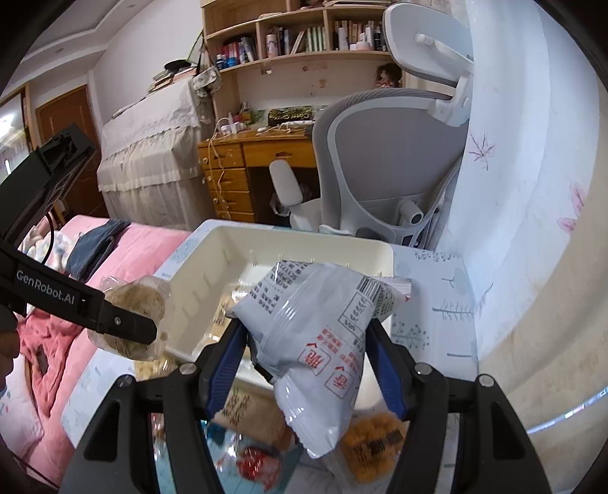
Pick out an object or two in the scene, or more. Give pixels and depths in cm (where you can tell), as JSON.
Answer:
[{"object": "pastry", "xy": [143, 299], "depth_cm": 14.3}, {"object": "beige bar", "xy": [251, 414], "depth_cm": 22.2}, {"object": "red packet", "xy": [255, 464]}, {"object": "grey office chair", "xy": [384, 160], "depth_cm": 46.6}, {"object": "orange cracker packet", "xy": [376, 452], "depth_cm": 17.1}]

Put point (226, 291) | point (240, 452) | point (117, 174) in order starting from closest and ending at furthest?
point (240, 452) < point (226, 291) < point (117, 174)

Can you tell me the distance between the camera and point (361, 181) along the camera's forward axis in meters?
0.51

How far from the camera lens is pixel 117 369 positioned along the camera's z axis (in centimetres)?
28.5

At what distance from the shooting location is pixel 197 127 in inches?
48.29

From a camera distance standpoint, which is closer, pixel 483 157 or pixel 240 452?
pixel 240 452

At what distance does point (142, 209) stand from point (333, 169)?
179.2cm

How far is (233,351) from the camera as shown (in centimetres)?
9.0

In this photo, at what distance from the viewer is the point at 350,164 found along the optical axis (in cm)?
45.4

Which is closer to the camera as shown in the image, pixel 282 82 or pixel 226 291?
pixel 226 291

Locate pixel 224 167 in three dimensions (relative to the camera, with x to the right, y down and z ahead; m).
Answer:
(-0.477, -0.562, 1.243)

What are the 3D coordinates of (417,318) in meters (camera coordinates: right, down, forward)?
(0.180, 0.090, 0.334)

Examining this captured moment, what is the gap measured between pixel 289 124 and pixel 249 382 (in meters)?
1.23

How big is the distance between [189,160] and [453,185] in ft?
4.80

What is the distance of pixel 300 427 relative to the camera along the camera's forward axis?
7.8cm

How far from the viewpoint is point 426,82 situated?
584 millimetres

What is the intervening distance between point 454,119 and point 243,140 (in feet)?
3.52

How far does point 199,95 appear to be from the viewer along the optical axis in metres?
1.11
